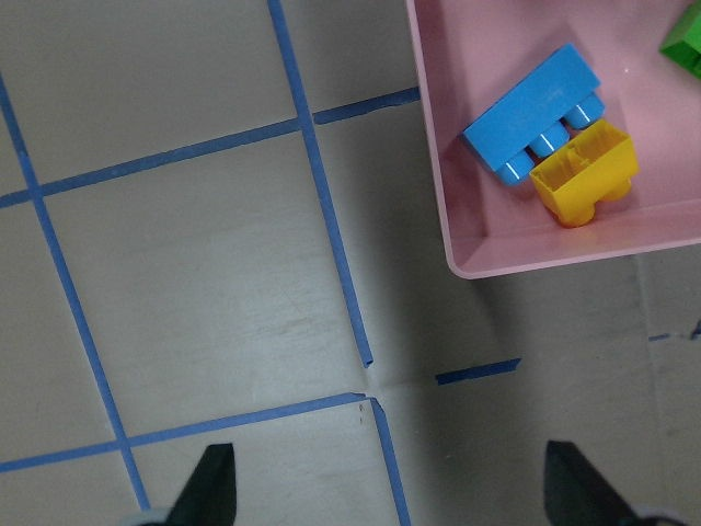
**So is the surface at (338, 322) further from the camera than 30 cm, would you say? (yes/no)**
yes

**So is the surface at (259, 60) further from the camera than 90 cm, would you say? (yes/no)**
no

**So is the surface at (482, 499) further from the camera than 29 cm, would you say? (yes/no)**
yes

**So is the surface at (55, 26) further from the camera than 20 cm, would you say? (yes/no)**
yes

